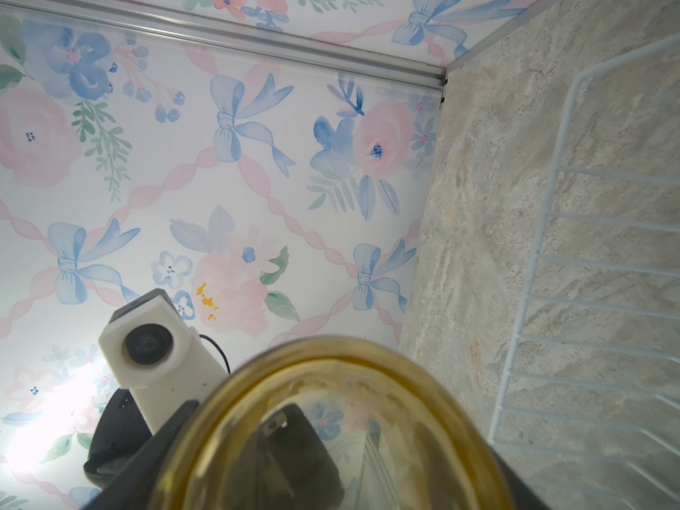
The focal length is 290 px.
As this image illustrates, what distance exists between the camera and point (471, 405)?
1.317ft

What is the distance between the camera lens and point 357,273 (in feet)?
2.088

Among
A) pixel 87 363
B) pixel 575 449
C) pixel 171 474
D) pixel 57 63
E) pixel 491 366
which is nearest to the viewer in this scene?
pixel 171 474

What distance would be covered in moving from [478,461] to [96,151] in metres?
0.656

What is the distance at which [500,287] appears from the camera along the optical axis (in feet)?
1.220

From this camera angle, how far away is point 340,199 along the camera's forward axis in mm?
598

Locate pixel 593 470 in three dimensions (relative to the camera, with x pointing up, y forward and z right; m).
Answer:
(-0.169, 0.260, 0.210)

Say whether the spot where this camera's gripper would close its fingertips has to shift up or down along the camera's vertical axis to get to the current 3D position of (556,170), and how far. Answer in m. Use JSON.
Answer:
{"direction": "up", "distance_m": 0.128}

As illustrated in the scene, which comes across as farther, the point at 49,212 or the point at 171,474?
the point at 49,212

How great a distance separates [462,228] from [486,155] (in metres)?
0.099

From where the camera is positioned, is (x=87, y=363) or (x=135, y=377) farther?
(x=87, y=363)

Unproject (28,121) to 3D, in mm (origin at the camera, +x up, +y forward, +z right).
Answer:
(216, 442, -535)

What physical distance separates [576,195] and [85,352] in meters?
0.789

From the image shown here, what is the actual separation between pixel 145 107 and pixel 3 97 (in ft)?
0.730

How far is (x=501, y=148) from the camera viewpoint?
389 millimetres

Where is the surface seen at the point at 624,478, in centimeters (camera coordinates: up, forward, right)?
(-16.0, 24.0, 21.6)

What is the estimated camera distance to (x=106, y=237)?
49.4cm

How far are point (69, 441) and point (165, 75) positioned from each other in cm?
70.6

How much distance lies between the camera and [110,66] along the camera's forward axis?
18.25 inches

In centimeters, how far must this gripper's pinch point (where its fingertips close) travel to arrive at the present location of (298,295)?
52.4

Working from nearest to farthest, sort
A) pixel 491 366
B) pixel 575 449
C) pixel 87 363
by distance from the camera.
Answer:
pixel 575 449 < pixel 491 366 < pixel 87 363

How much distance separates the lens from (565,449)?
11.08 inches

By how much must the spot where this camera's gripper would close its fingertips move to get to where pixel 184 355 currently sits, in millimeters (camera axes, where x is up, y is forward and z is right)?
(1, 51, -73)

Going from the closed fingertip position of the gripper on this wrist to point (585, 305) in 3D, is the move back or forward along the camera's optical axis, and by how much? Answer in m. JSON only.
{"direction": "forward", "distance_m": 0.180}

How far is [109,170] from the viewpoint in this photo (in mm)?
482

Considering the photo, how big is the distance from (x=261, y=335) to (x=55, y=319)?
386mm

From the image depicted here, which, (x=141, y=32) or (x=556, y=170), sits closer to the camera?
(x=556, y=170)
